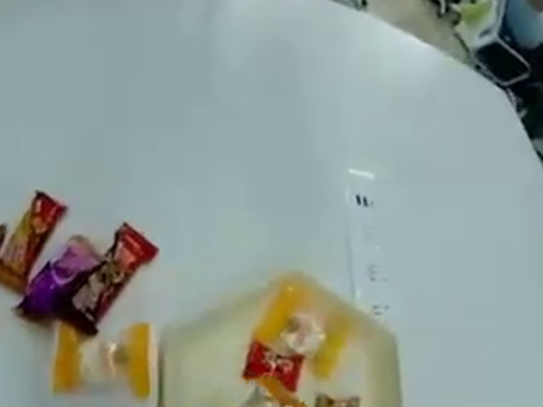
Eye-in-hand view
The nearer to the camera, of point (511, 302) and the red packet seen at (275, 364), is the red packet seen at (275, 364).
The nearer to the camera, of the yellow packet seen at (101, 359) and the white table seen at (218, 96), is the yellow packet.
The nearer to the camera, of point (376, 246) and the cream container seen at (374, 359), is the cream container seen at (374, 359).
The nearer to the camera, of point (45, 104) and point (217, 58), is point (45, 104).
